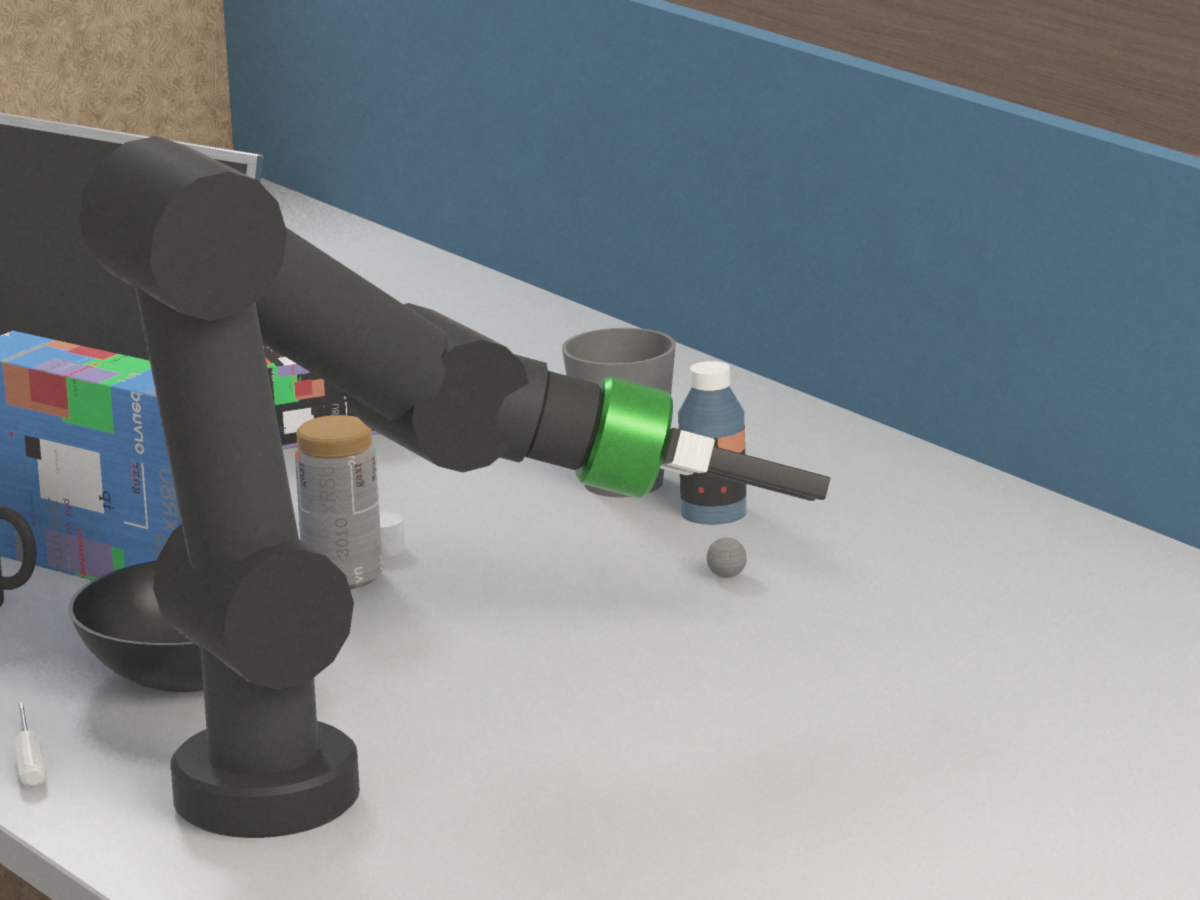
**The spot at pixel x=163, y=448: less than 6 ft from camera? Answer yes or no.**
no

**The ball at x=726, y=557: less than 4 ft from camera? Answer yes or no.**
no

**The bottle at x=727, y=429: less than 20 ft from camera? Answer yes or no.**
yes

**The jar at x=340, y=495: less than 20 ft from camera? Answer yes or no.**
yes

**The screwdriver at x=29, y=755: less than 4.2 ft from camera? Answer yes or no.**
no

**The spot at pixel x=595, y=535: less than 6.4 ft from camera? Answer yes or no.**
no

